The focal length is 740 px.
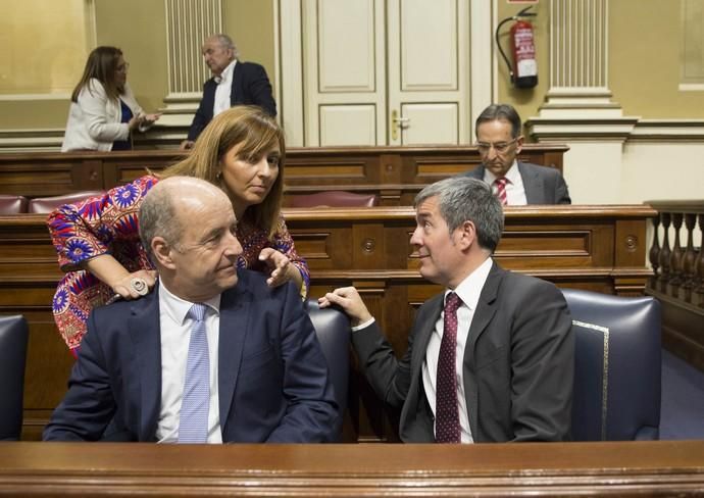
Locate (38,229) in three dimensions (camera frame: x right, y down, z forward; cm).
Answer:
(-101, -6, 238)

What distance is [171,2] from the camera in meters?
6.26

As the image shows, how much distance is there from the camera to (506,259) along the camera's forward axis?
241 centimetres

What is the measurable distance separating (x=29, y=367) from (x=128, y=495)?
1.70m

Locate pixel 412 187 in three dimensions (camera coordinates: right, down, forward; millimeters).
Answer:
(391, -397, 4762)

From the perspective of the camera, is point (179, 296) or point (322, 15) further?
point (322, 15)

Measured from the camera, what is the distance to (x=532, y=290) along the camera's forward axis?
5.56ft

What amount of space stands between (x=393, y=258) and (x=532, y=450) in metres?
1.48

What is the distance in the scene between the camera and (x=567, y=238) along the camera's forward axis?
2.42m

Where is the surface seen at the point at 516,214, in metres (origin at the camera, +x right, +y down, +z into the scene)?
(0.53, -0.11, 2.39)

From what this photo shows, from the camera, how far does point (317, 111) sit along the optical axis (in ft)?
21.3

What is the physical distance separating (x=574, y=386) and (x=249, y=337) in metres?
0.79

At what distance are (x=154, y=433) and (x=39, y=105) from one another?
5856 mm

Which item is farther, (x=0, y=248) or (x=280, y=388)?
(x=0, y=248)

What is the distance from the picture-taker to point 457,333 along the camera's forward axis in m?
1.77

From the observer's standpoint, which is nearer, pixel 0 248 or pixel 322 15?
pixel 0 248

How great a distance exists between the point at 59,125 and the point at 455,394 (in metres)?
5.80

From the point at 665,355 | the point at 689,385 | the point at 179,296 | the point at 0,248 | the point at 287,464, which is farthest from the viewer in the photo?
the point at 665,355

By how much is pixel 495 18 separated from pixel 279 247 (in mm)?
4924

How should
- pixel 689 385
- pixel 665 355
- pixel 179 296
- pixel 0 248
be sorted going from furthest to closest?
1. pixel 665 355
2. pixel 689 385
3. pixel 0 248
4. pixel 179 296

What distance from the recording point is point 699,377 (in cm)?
359

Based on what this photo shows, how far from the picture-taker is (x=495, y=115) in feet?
10.9

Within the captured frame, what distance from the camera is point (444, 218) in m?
1.79
